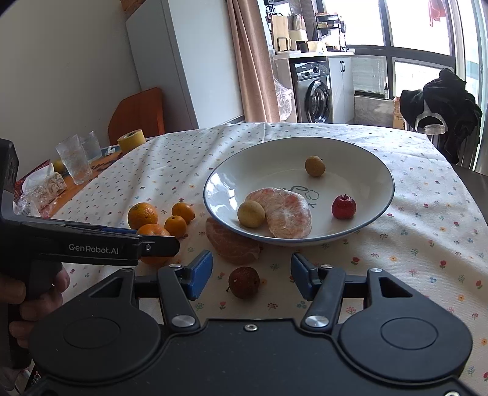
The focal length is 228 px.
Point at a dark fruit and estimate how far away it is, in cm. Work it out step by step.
Pixel: (244, 282)
Opposite edges: (228, 283), (260, 283)
Span in the image = 260 - 228 = 32 px
Actual span ~ 2.4 cm
Depth = focal length * actual span / span in the image = 228 * 2.4 / 32 = 17.1 cm
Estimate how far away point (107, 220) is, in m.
0.305
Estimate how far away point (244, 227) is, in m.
0.225
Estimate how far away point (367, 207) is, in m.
0.206
